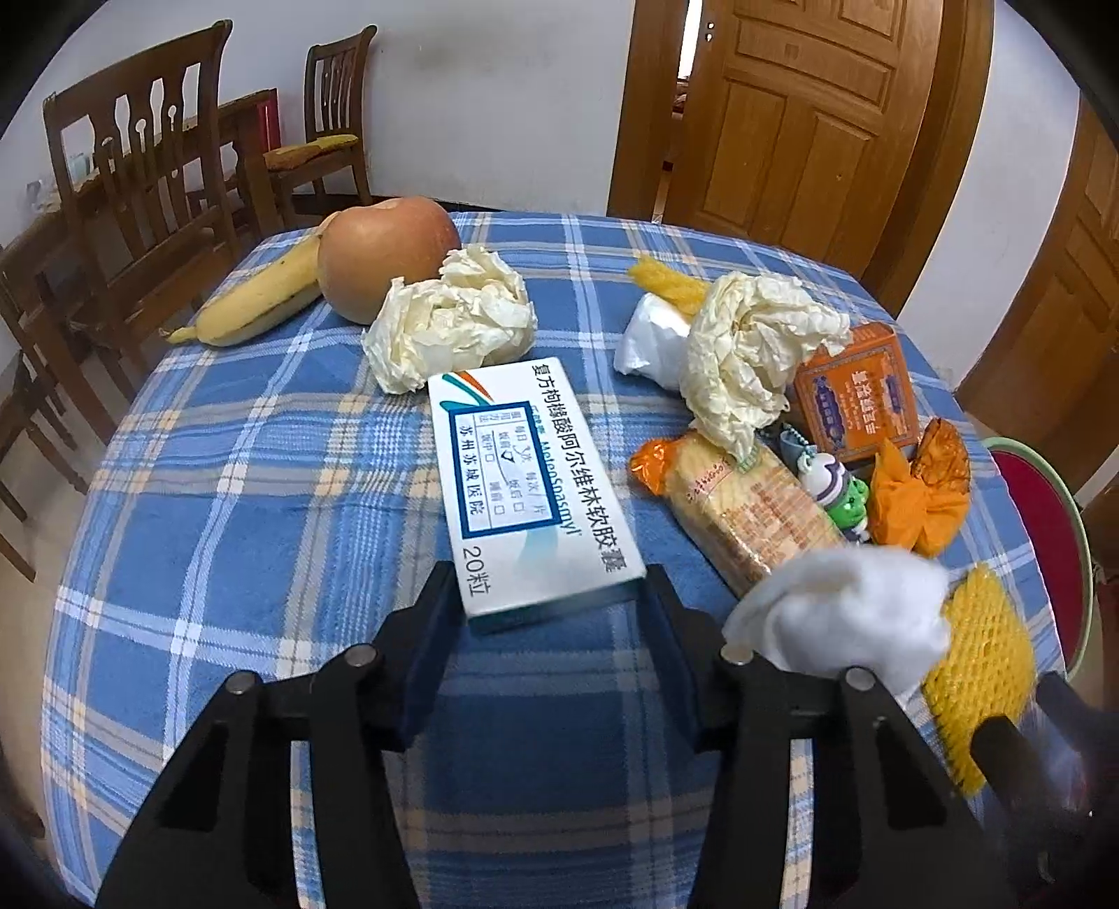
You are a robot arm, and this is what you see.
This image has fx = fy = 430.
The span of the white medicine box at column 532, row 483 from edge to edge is 4.8 cm.
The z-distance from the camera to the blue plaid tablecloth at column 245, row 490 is 13.6 cm.
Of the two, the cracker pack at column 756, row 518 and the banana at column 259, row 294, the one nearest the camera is the cracker pack.
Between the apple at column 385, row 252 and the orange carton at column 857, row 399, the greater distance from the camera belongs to the apple.
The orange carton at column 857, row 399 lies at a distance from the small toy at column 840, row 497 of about 3.8 cm.
